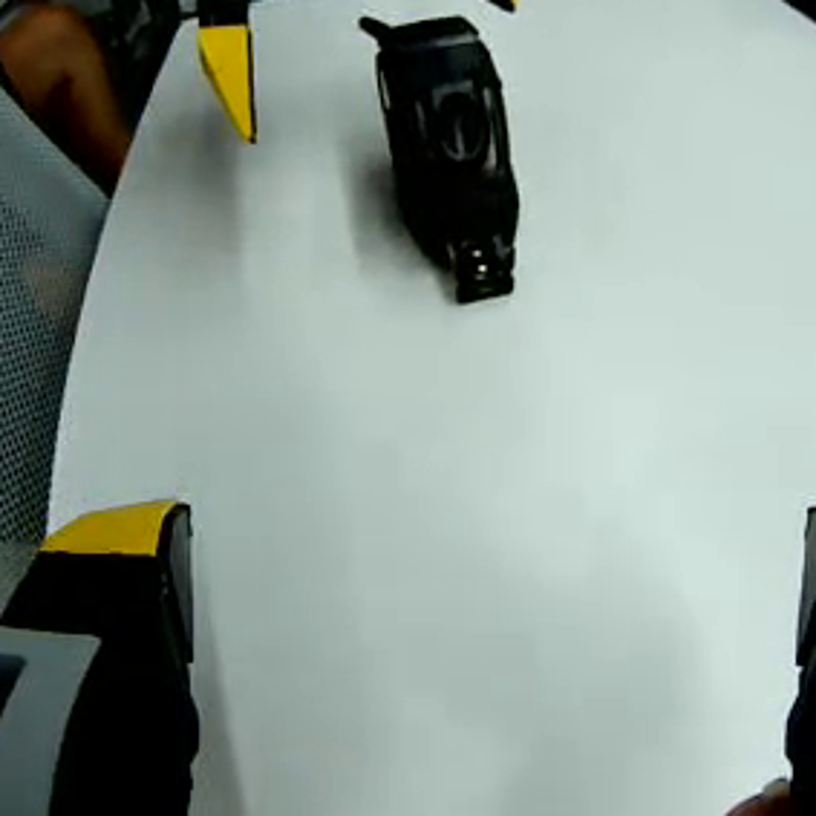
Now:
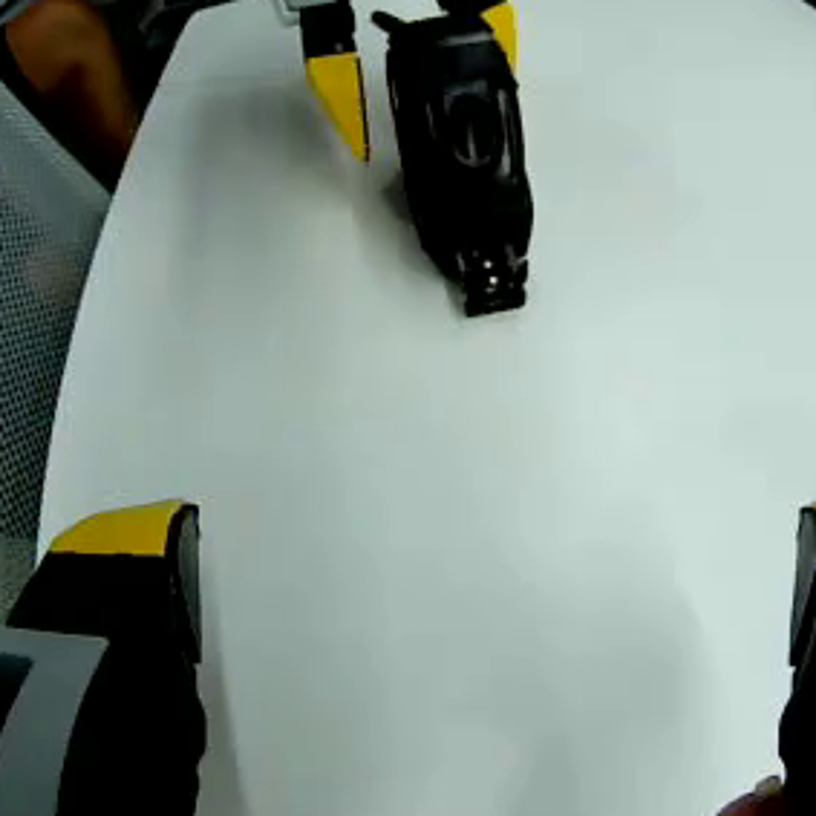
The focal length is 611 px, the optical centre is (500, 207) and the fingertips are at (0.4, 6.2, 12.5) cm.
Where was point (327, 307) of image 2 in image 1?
[320, 301]
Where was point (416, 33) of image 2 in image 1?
[403, 36]
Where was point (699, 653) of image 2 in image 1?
[695, 651]
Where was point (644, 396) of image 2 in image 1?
[628, 382]
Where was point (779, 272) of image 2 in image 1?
[758, 260]
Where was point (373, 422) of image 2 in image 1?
[369, 409]
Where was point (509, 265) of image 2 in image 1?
[497, 254]
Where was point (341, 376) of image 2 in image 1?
[337, 365]
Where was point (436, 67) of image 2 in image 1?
[425, 68]
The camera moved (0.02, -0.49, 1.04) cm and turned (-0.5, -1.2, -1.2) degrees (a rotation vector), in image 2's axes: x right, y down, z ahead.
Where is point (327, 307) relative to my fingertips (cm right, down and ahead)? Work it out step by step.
In image 1: (320, 301)
Lens distortion: small
Without the rotation = (320, 301) rotated by (0.5, 1.2, 1.2) degrees = (332, 291)
Parallax in y = 291 - 307 = -16 px
Pixels from centre = 291 - 207 = 84 px
Depth = (focal length * move down - pixels from centre * move ahead) / parallax = (611 * (-0.49) - 84 * 1.04) / (-16) = (-299.39 - 87.36) / (-16) = -386.75 / (-16) = 24.2 cm
Right of the camera: about -7.1 cm
Down from the camera: about 4.1 cm
Offset = (right, down, depth) - fingertips = (-7.1, 4.1, 24.2) - (0.4, 6.2, 12.5) = (-7.5, -2.1, 11.7) cm
Between the fingers? no
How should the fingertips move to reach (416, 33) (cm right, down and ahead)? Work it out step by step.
In image 1: (403, 36)
Lens distortion: small
Without the rotation = (403, 36) rotated by (0.5, 1.2, 1.2) degrees = (420, 29)
Parallax in x = 420 - 416 = 4 px, too small to triangulate
Depth: about 23.8 cm
Right of the camera: about -3.4 cm
Down from the camera: about -7.0 cm
Offset = (right, down, depth) - fingertips = (-3.4, -7.0, 23.8) - (0.4, 6.2, 12.5) = (-3.8, -13.2, 11.3) cm
Between the fingers? no
